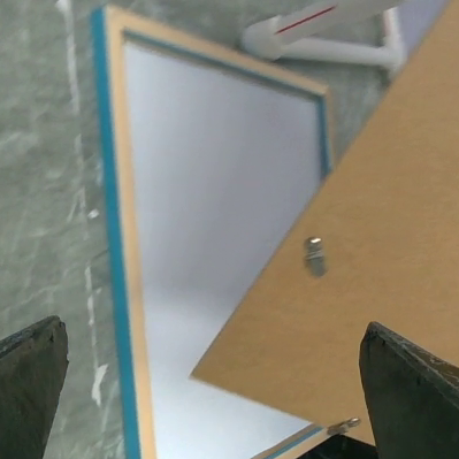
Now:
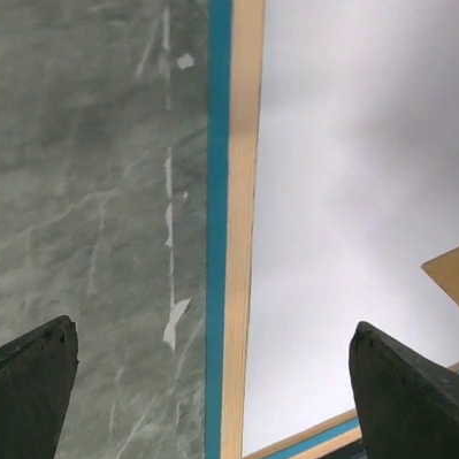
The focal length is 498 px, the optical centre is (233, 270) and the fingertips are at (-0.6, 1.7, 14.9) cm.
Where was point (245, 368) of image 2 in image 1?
[153, 426]
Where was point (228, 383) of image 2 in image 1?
[143, 437]
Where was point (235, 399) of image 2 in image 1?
[150, 452]
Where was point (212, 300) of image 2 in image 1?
[123, 364]
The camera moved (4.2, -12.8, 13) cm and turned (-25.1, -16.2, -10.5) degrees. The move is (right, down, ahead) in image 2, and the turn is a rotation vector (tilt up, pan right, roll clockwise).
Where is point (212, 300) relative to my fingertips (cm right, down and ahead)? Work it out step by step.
Match in image 1: (123, 364)
Lens distortion: small
Corrected for the turn = (123, 364) rotated by (25.1, 16.2, 10.5) degrees = (272, 133)
Shift in y = 133 - 300 = -167 px
Pixels from centre = 133 - 270 = -137 px
Depth = (focal length * move down - pixels from centre * move ahead) / shift = (498 * (-12.8) - (-137) * 13) / (-167) = (-6374.4 - (-1781)) / (-167) = -4593.4 / (-167) = 27.5 cm
Right of the camera = (x - centre x) * depth / focal length = (212 - 233) * 27.5 / 498 = -1.2 cm
Down from the camera = (y - centre y) * depth / focal length = (300 - 270) * 27.5 / 498 = 1.7 cm
From the fingertips = (right, down, depth) - fingertips = (-1.2, 1.7, 27.5) - (-0.6, 1.7, 14.9) = (-0.6, 0.0, 12.6) cm
Is that point where the fingertips would close? no
